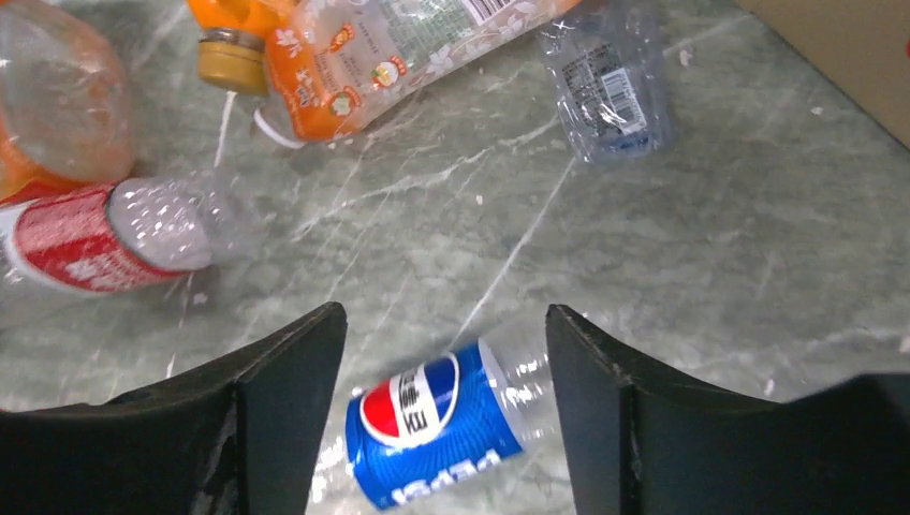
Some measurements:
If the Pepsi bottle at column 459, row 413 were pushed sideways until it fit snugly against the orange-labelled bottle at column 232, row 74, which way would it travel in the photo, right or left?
left
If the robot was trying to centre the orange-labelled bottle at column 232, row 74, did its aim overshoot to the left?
no
